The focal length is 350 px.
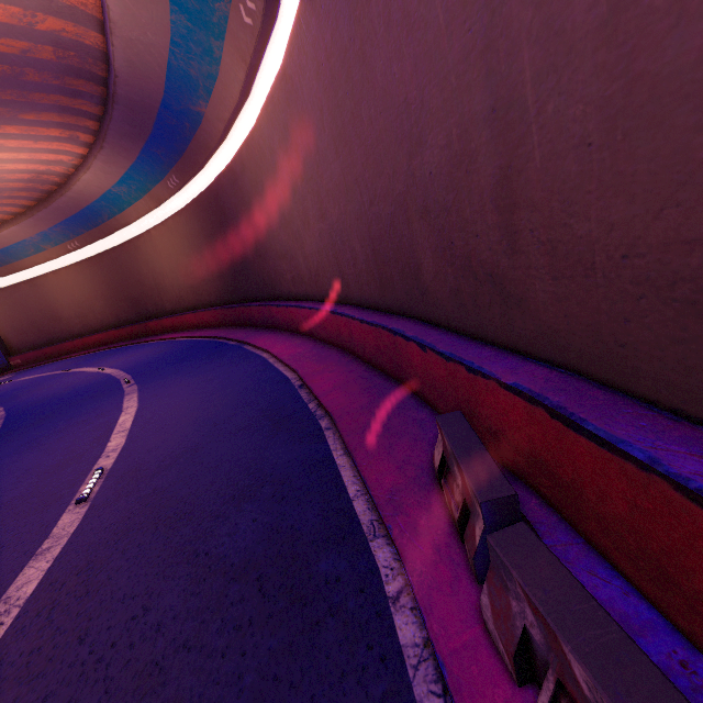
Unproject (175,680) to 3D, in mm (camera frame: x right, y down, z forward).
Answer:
(-1599, 2983, 3188)

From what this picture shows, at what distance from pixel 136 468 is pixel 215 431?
1684 millimetres

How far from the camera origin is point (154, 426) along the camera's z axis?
9477mm

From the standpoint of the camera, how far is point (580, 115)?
2619 mm

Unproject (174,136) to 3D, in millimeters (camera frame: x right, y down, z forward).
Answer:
(-8383, -10147, 16609)

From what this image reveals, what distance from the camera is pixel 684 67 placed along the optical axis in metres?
1.93

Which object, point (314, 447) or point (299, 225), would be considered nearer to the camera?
point (314, 447)

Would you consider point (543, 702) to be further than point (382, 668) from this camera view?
No

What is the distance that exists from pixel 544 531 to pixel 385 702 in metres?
2.01

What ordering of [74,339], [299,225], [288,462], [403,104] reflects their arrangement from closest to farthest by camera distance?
1. [403,104]
2. [288,462]
3. [299,225]
4. [74,339]

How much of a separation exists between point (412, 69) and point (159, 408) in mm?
10716

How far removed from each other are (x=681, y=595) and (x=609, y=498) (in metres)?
0.65

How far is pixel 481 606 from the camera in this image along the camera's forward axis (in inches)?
106

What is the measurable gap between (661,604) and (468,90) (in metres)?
4.78

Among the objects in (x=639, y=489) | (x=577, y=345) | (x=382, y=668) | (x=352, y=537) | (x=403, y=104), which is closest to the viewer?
(x=639, y=489)

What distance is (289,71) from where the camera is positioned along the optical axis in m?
8.52

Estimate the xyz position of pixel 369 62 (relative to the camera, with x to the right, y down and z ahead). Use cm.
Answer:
(28, -446, 542)

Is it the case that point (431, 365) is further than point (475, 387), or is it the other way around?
point (431, 365)

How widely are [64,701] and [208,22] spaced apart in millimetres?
13966

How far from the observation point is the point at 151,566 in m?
4.62

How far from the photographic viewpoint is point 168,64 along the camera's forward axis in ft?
39.5

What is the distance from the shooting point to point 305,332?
14070 millimetres

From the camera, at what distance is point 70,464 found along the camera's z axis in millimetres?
8609
